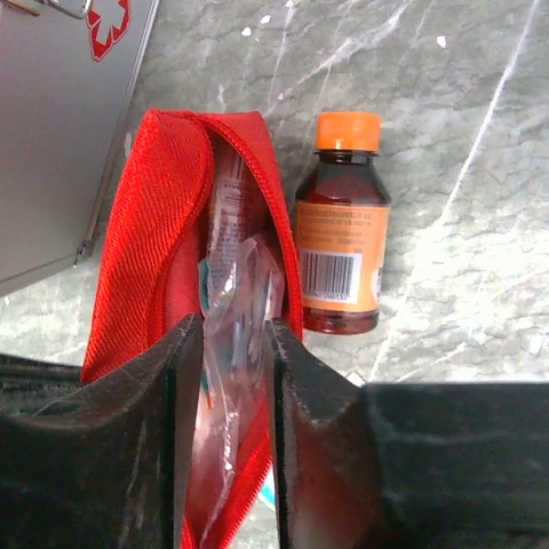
**Question:** Give me the width of the orange cap, please.
**Answer:** 0.6 inches

**Question:** If you measured from the camera, would the orange cap or the open pouch be closer?
[A] the orange cap [B] the open pouch
**Answer:** B

**Question:** How far is the open pouch at pixel column 145, row 240 from the orange cap at pixel column 348, row 132?
[A] 2.1 inches [B] 4.1 inches
**Answer:** B

